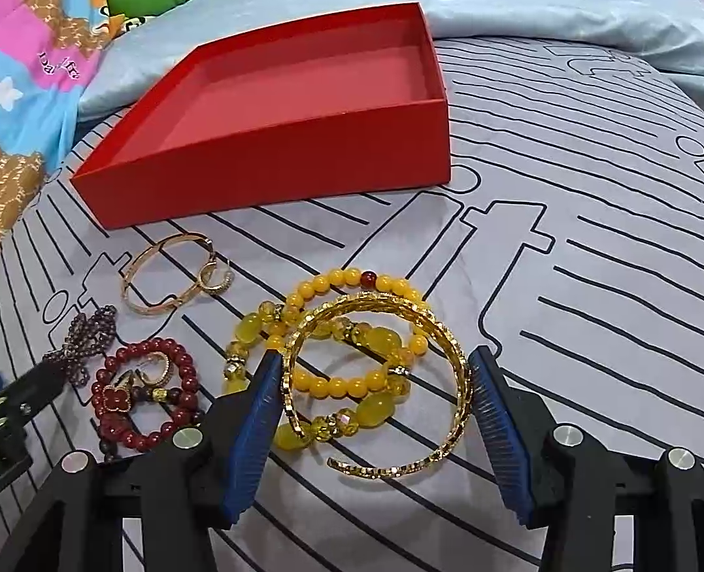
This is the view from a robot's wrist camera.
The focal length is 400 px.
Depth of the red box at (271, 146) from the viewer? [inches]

7.6 inches.

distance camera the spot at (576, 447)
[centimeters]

6.7 centimeters.

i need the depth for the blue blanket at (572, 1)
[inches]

13.2 inches.

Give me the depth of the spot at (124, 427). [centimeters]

14.7 centimeters.

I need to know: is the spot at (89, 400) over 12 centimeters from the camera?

Yes.

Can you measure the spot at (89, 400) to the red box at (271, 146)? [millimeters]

161 millimeters.

